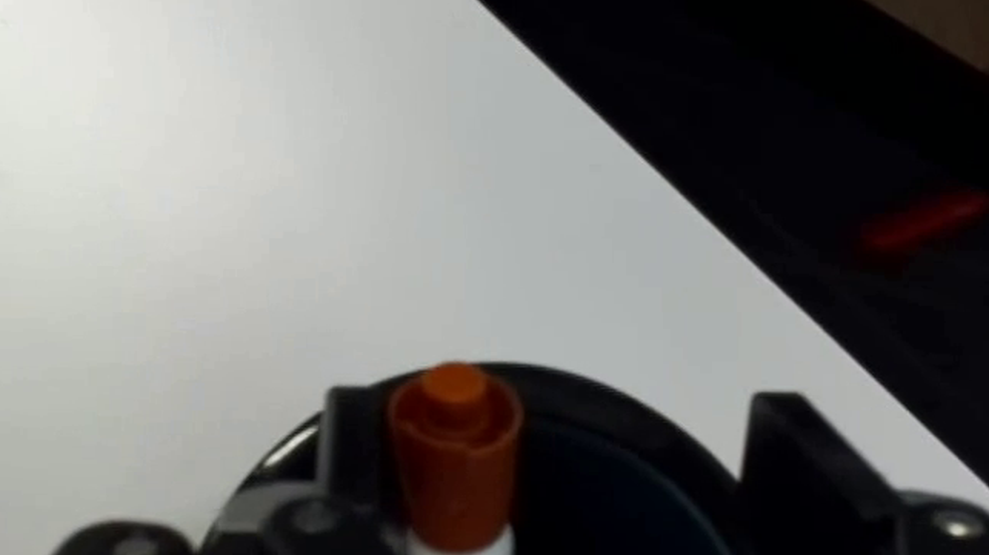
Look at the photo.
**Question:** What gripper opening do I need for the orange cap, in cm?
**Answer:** 1.8 cm

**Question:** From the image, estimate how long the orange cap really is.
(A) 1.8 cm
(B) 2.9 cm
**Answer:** (B) 2.9 cm

